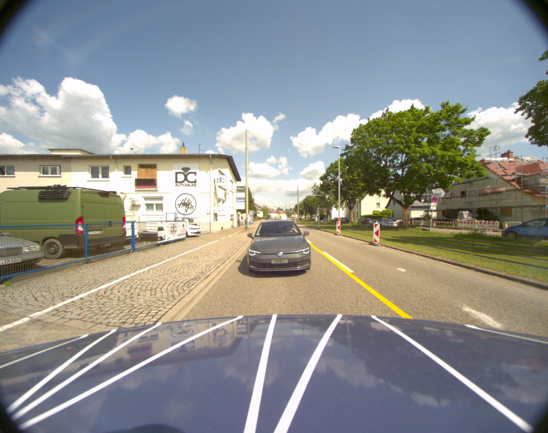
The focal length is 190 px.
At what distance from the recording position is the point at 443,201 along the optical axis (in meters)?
33.6

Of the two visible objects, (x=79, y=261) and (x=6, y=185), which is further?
(x=6, y=185)

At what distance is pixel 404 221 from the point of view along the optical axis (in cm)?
2298

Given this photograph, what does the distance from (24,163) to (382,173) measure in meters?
35.8

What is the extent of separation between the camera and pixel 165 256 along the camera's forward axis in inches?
315

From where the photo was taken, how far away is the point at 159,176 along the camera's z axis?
17.9 m

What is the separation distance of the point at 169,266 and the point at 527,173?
128ft

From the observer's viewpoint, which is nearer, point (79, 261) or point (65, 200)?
point (65, 200)

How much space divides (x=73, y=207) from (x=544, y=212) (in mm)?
40764

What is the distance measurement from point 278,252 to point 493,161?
3997 cm

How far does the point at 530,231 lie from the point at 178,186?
25397 millimetres

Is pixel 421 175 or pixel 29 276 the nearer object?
pixel 29 276

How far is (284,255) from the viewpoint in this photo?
15.8ft

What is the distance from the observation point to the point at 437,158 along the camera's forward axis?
59.0 feet

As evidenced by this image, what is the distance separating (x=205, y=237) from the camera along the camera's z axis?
15.8m

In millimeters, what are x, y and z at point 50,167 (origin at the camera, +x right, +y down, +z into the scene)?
(-21036, -4779, 18056)

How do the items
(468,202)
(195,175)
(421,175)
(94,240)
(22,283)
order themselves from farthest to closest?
(468,202), (421,175), (195,175), (94,240), (22,283)

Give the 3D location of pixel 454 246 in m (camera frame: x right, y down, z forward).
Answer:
(10.00, 1.56, 10.70)

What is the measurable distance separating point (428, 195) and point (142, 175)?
45074mm

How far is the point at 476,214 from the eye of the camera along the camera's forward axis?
28.0m

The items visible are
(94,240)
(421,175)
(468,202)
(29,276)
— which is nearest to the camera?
(29,276)

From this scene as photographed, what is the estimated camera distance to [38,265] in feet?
17.4

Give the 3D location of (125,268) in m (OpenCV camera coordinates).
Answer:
(-4.80, 1.59, 6.16)
